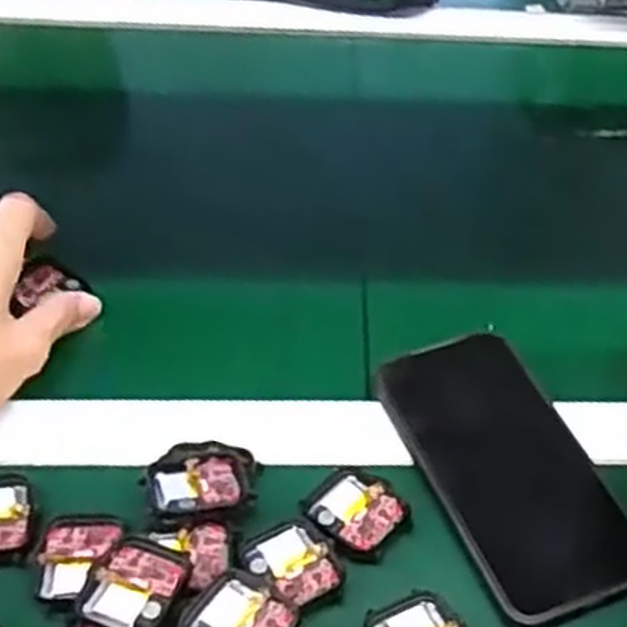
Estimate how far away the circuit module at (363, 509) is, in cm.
45.4
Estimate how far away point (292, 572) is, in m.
0.429
